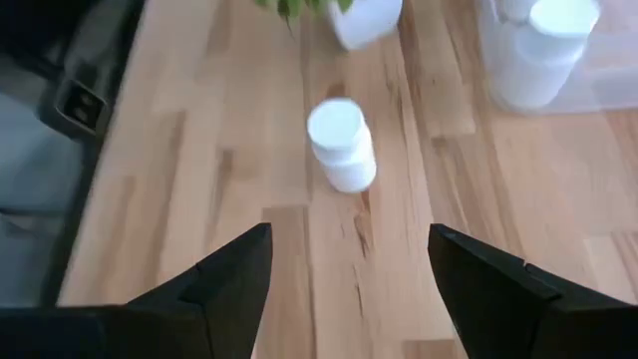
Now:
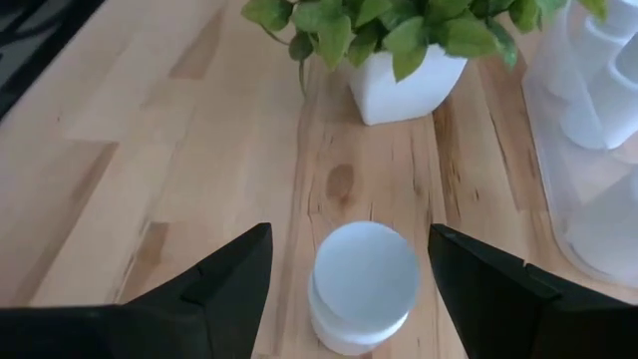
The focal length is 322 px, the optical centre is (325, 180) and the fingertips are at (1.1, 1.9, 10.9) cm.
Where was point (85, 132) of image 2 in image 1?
[164, 107]
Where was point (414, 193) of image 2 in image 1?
[387, 89]
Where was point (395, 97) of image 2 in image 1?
[360, 22]
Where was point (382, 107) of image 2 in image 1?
[352, 33]
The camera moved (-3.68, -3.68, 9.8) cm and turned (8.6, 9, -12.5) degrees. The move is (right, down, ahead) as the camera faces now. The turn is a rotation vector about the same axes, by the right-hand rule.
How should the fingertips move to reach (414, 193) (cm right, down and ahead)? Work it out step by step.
In image 1: (387, 89)
Lens distortion: small
Corrected for the turn = (387, 89) rotated by (-8.6, -9, 12.5) degrees = (347, 150)
Parallax in x = 347 - 414 = -67 px
Pixels from centre = 347 - 325 = 22 px
Depth = (focal length · move right - pixels from centre · move ahead) / parallax = (322 · (-3.68) - 22 · 9.8) / (-67) = (-1184.96 - 215.6) / (-67) = -1400.56 / (-67) = 20.9 cm
Right of the camera = (x - centre x) · depth / focal length = (414 - 325) · 20.9 / 322 = 5.8 cm
Down from the camera = (y - centre y) · depth / focal length = (193 - 180) · 20.9 / 322 = 0.8 cm
From the fingertips = (right, down, depth) - fingertips = (5.8, 0.8, 20.9) - (1.1, 1.9, 10.9) = (4.7, -1.1, 10.0) cm
Would the fingertips close on that exact spot? no
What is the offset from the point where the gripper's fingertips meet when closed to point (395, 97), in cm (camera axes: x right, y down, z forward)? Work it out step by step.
In image 1: (360, 22)
Lens distortion: small
Corrected for the turn = (360, 22) rotated by (-8.6, -9, 12.5) degrees = (335, 84)
Parallax in x = 335 - 395 = -60 px
Pixels from centre = 335 - 325 = 10 px
Depth = (focal length · move right - pixels from centre · move ahead) / parallax = (322 · (-3.68) - 10 · 9.8) / (-60) = (-1184.96 - 98) / (-60) = -1282.96 / (-60) = 21.4 cm
Right of the camera = (x - centre x) · depth / focal length = (395 - 325) · 21.4 / 322 = 4.7 cm
Down from the camera = (y - centre y) · depth / focal length = (97 - 180) · 21.4 / 322 = -5.5 cm
From the fingertips = (right, down, depth) - fingertips = (4.7, -5.5, 21.4) - (1.1, 1.9, 10.9) = (3.6, -7.4, 10.5) cm
Would the fingertips close on that exact spot? no
